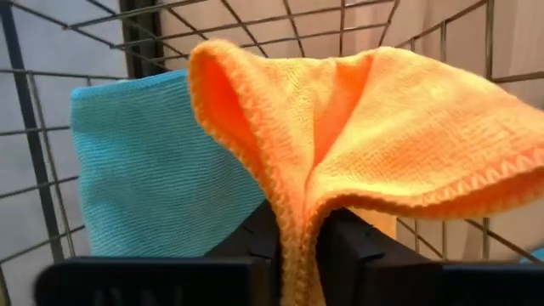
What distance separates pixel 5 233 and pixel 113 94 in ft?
0.847

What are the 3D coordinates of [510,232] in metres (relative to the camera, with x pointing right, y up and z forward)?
(0.164, -0.054, 0.189)

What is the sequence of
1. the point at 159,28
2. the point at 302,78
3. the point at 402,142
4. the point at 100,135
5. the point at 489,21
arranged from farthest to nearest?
the point at 159,28
the point at 489,21
the point at 100,135
the point at 302,78
the point at 402,142

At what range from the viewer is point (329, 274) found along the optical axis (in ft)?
0.263

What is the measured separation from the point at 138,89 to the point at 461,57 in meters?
0.196

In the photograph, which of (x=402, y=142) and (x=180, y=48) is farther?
(x=180, y=48)

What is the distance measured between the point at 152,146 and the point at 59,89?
16.0cm

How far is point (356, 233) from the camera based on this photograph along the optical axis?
0.069 metres

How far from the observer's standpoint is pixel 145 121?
0.461 feet

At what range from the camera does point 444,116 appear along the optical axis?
0.082m

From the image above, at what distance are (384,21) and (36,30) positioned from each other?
274 millimetres

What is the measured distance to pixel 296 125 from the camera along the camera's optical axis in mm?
96

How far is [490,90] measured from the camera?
3.26 inches

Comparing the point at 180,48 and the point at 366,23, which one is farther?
the point at 180,48

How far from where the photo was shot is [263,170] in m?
0.085

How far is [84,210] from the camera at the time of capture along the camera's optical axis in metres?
0.139

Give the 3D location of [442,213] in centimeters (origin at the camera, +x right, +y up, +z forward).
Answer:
(4.4, -1.5, 7.2)

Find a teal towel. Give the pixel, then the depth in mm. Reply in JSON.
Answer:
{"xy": [153, 170], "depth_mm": 142}

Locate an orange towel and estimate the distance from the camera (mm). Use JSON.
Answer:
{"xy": [292, 225], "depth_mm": 77}
